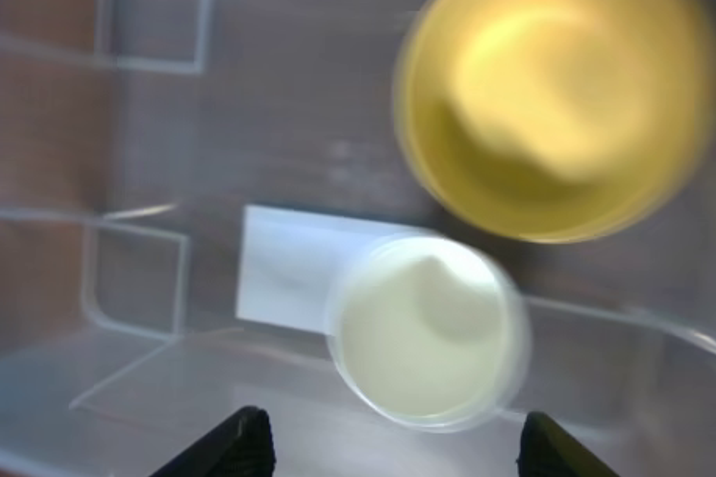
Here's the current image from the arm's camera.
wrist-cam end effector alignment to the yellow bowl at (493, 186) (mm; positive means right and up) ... 51, 1
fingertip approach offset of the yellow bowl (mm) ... 178
